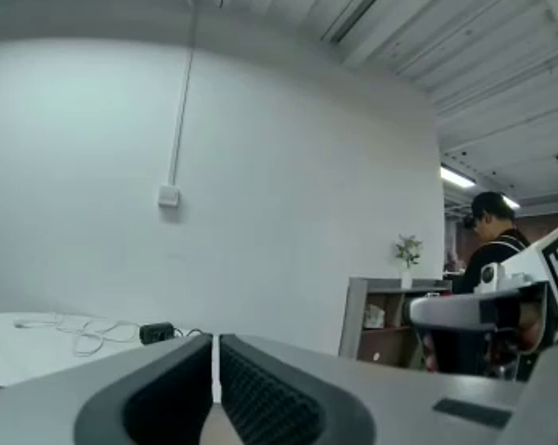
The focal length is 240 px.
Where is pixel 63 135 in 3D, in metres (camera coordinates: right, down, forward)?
(-0.953, -0.416, 0.774)

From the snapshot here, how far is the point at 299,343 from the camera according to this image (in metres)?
1.236

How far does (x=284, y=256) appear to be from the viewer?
1222 mm

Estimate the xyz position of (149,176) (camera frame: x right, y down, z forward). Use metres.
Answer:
(-0.563, -0.209, 0.954)

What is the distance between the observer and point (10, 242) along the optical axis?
2.098 feet

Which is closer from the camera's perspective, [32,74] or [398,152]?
[32,74]

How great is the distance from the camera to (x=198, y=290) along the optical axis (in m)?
1.023

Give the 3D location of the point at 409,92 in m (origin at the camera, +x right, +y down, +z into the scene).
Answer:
(1.115, -1.034, 1.840)

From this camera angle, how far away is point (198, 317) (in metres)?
1.014

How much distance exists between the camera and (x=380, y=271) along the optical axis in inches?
59.48

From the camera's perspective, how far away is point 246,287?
112.4 centimetres

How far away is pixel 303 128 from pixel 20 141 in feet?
4.834

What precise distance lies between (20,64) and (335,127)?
1830mm

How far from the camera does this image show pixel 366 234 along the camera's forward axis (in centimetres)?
147.0

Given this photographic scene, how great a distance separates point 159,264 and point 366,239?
1155 mm

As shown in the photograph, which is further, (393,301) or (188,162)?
(393,301)

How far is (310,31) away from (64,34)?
5.035 feet

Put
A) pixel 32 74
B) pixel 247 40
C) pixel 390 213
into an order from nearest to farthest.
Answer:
pixel 32 74
pixel 247 40
pixel 390 213

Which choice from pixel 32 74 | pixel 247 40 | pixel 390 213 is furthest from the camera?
pixel 390 213

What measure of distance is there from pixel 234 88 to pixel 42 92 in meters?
1.004

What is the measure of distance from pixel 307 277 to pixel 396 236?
72.4cm

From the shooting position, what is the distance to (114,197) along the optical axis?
87.8 cm

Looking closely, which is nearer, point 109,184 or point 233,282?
point 109,184
